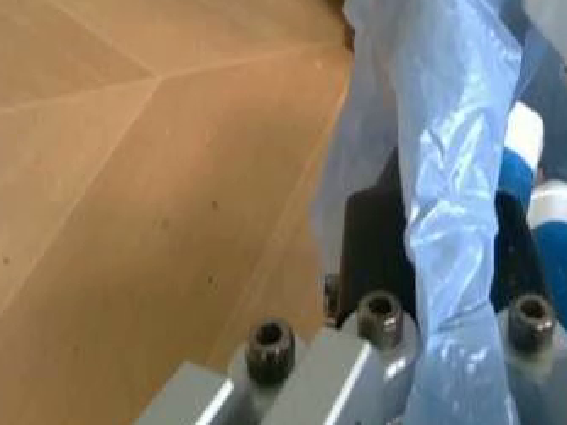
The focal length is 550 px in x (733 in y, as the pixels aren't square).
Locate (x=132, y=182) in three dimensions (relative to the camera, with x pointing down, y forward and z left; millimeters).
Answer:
(-20, 474, 120)

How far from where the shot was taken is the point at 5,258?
0.449 meters

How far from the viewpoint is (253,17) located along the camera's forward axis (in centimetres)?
53.8

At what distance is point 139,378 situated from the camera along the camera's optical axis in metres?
0.420

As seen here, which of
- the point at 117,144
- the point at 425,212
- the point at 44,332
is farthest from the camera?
the point at 117,144

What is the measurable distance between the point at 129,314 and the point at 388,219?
0.350 meters

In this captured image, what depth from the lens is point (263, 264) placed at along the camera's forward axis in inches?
17.82

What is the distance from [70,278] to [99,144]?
3.49 inches

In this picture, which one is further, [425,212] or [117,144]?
[117,144]

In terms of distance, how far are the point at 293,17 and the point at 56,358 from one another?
30.2 cm

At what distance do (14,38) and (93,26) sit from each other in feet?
0.210

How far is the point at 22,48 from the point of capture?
51.4cm

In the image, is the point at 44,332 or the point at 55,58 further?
the point at 55,58

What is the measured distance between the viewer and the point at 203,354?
42.7 centimetres

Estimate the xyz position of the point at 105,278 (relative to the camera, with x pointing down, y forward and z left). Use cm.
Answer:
(3.7, 44.5, 13.1)

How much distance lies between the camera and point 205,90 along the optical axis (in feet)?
1.663

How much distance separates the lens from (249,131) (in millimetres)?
494

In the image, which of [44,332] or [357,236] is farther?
[44,332]

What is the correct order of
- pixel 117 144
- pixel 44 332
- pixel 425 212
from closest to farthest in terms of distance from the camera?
1. pixel 425 212
2. pixel 44 332
3. pixel 117 144

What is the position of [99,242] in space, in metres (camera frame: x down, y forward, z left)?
(0.017, 0.455, 0.139)

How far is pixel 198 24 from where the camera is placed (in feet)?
1.741

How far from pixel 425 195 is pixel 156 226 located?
385mm

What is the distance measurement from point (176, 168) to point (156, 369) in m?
0.127
